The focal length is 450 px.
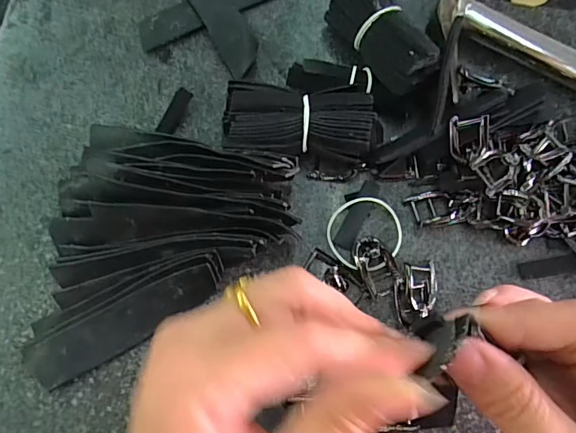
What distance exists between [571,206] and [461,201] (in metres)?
0.064

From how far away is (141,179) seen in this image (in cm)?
26.7

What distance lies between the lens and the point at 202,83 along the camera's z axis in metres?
0.314

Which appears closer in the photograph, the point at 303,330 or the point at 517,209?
the point at 303,330

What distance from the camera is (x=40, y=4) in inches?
12.95

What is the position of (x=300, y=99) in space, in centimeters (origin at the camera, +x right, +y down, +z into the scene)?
(0.7, -7.2, 27.9)

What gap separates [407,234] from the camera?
0.288 m

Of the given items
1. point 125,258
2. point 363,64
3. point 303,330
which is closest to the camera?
point 303,330

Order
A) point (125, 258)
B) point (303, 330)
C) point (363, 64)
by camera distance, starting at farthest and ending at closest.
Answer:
point (363, 64), point (125, 258), point (303, 330)

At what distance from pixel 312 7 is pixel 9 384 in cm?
31.3

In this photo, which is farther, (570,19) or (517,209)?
(570,19)

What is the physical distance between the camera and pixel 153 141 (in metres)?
0.282

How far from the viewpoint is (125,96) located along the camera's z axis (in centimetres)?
31.1

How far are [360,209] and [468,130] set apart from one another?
0.269 feet

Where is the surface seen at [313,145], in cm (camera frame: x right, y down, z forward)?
(1.6, -4.4, 28.1)

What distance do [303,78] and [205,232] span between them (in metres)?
0.122

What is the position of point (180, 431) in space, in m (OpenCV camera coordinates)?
(-0.030, 0.059, 0.125)

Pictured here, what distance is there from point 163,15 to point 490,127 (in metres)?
0.236

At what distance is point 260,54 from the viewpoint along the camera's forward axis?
0.321 m

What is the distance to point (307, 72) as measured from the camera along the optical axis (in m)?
0.296

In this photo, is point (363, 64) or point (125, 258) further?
point (363, 64)

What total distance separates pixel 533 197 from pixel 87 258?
10.70 inches

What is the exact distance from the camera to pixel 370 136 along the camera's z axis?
270 mm
